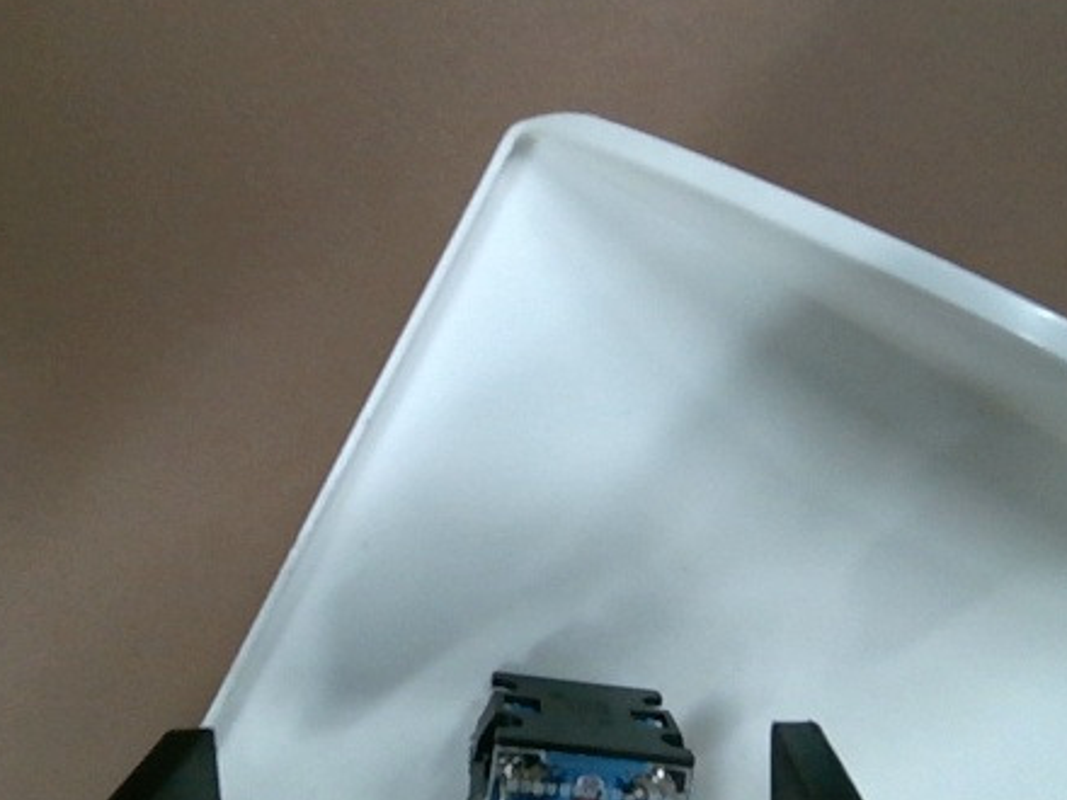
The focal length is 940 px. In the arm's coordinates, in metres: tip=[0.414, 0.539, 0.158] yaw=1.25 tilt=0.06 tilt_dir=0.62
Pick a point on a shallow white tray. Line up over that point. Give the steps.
Shallow white tray: at (699, 442)
Where the gripper would land: (494, 740)
Offset right in the image: about 0.039 m
Offset up in the image: about 0.049 m
Image right, in the arm's axes = (cos(yaw), sin(yaw)) = (cos(1.25), sin(1.25)) = (0.315, 0.949)
Image up, in the arm's axes = (-sin(yaw), cos(yaw)) = (-0.949, 0.315)
Move = offset right * image right + offset up * image up = 0.039 * (0.315, 0.949) + 0.049 * (-0.949, 0.315) = (-0.034, 0.052) m
Target = tip + move = (0.414, 0.539) + (-0.034, 0.052) = (0.380, 0.591) m
Distance to move = sqrt((-0.034)^2 + 0.052^2) = 0.062 m
Lined up to begin with (within 0.02 m)? 0.062 >= 0.02, so no
